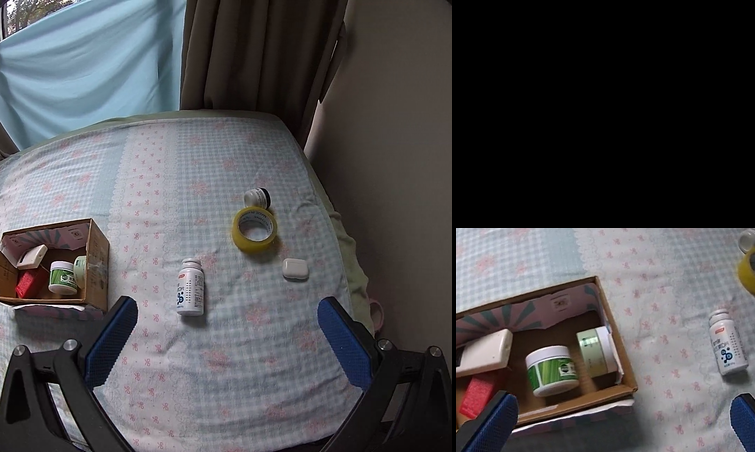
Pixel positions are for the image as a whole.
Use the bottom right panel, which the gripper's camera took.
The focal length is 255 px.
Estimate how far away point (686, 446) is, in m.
0.35
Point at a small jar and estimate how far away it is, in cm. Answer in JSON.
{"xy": [751, 238], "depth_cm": 48.7}
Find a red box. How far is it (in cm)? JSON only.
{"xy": [476, 396], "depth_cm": 33.1}
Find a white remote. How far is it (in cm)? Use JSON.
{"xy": [479, 354], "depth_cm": 34.1}
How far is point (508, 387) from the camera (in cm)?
37.6
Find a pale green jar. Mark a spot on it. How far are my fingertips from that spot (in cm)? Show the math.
Where the fingertips would meet: pixel (624, 393), depth: about 13.1 cm
Pale green jar: pixel (596, 351), depth: about 34.7 cm
Forward = object depth - fingertip depth = 34.7 - 13.1 = 21.6 cm
Right of the fingertips: about -3.9 cm
Down from the fingertips: about -0.2 cm
Distance = sqrt(forward^2 + right^2 + down^2) = sqrt(21.6^2 + (-3.9)^2 + (-0.2)^2) = 22.0 cm
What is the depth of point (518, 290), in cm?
45.2
